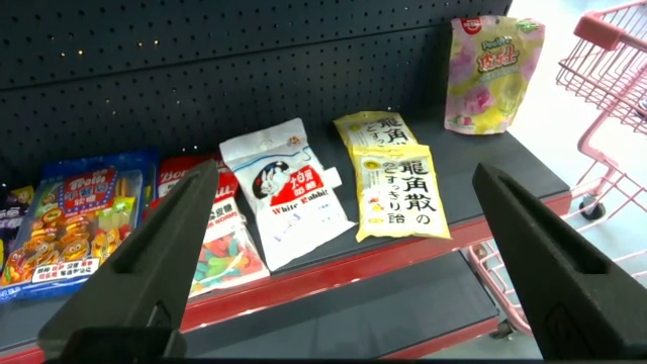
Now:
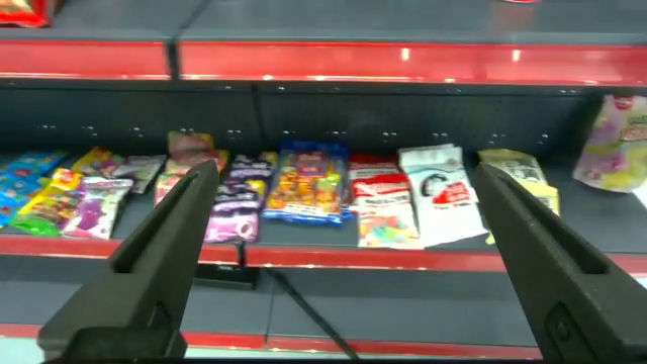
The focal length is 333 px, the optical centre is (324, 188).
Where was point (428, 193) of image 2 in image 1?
[263, 193]
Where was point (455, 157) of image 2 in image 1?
[297, 133]
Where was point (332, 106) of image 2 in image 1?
[98, 98]
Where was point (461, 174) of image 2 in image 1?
[307, 154]
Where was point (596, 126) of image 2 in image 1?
[452, 61]
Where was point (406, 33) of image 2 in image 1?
out of view
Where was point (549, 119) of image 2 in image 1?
[400, 63]
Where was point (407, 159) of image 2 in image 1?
[231, 150]
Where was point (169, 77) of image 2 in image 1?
out of view
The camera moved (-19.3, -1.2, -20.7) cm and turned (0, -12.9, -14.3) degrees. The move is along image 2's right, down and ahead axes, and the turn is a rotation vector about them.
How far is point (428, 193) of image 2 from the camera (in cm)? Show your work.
Same point in image 1: (263, 193)
Lens distortion: small
Without the rotation = (263, 193) rotated by (0, 12.9, 14.3) degrees = (339, 187)
Disparity in x = 339 − 428 = -89 px
Pixels from centre = 339 − 324 = 15 px
Depth = (focal length × move right − pixels from centre × move ahead) ÷ disparity = (333 × (-19.3) − 15 × (-20.7)) ÷ (-89) = (-6426.9 − (-310.5)) ÷ (-89) = -6116.4 ÷ (-89) = 68.7 cm
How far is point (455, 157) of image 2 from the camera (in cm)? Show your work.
Same point in image 1: (297, 133)
Lens distortion: small
Without the rotation = (297, 133) rotated by (0, 12.9, 14.3) degrees = (386, 137)
Disparity in x = 386 − 455 = -69 px
Pixels from centre = 386 − 324 = 62 px
Depth = (focal length × move right − pixels from centre × move ahead) ÷ disparity = (333 × (-19.3) − 62 × (-20.7)) ÷ (-69) = (-6426.9 − (-1283.4)) ÷ (-69) = -5143.5 ÷ (-69) = 74.5 cm
